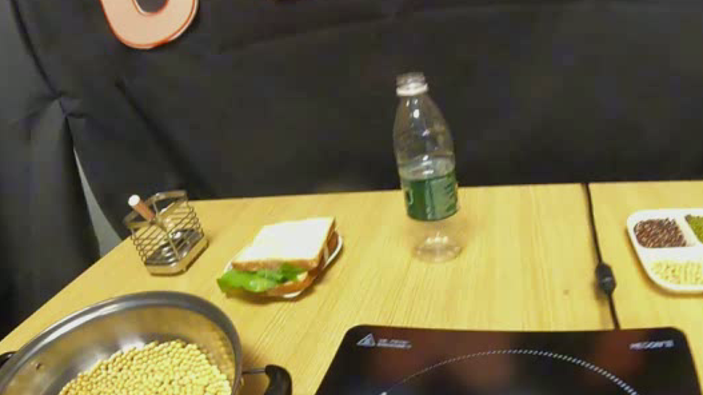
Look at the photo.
distance camera the spot at (x=314, y=236)
Options: 53.0 cm | 109.5 cm
Answer: 53.0 cm
distance camera the spot at (x=526, y=148)
Options: 17.6 cm | 66.1 cm | 34.1 cm
Answer: 66.1 cm
distance camera the spot at (x=640, y=163)
Options: 60.2 cm | 34.8 cm
Answer: 60.2 cm
distance camera the spot at (x=664, y=279)
Options: 35.1 cm | 18.2 cm
Answer: 35.1 cm
